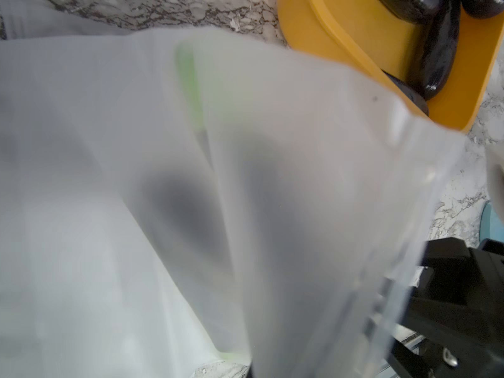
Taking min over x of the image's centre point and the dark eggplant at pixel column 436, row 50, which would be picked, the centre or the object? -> the centre
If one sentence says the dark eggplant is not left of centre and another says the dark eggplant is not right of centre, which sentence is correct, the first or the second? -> the first
